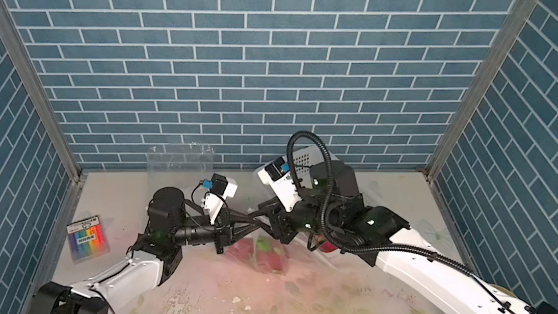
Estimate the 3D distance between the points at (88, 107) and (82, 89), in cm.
6.5
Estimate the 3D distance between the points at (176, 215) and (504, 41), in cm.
89.8
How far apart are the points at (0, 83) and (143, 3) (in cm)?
39.0
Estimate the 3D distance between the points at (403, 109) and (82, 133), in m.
0.966
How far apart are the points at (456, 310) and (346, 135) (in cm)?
76.9
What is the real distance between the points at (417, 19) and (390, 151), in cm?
42.1
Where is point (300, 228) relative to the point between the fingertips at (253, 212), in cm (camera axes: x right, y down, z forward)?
8.1, 2.6, -9.3
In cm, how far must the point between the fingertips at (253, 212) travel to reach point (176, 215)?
16.0
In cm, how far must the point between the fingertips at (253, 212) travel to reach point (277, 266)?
19.4
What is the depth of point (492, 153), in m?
0.992
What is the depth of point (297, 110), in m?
1.091
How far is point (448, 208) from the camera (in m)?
1.201
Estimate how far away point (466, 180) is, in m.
1.108
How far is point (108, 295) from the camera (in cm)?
51.1
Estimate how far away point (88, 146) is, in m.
1.196
